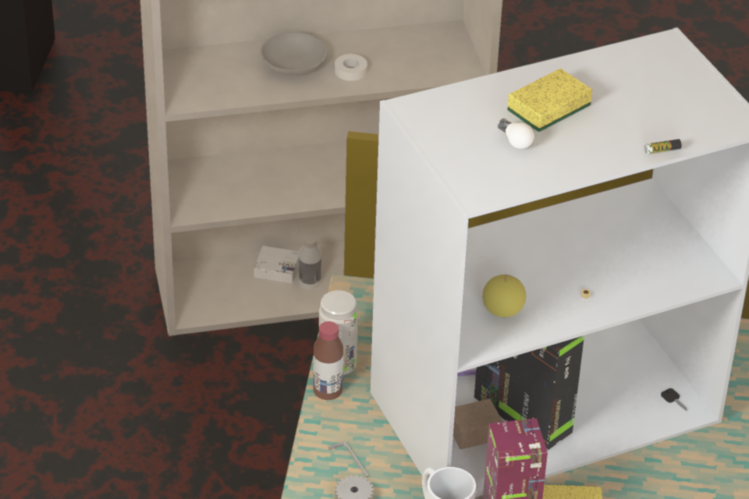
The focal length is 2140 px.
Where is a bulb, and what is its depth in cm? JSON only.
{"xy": [516, 133], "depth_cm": 291.0}
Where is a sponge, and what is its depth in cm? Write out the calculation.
Pixel: (549, 100)
Edge pixels: (517, 116), (582, 83)
Size in pixels = √((582 - 517)² + (116 - 83)²) = 73 px
True size ≈ 10.8 cm
Distance = focal length × true size / size in pixels = 2140 × 10.8 / 73 = 316.6 cm
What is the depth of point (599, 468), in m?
3.27
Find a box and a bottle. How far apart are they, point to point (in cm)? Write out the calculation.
Box: at (473, 422), depth ≈ 327.2 cm
Bottle: at (328, 362), depth ≈ 331.3 cm
Difference across the image ≈ 24.1 cm
Depth difference = 331.3 - 327.2 = 4.1 cm
Straight-line distance = √(difference across the image² + depth difference²) = √(24.1² + 4.1²) = 24.4 cm
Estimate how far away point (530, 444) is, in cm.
302.7
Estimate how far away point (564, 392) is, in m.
3.23
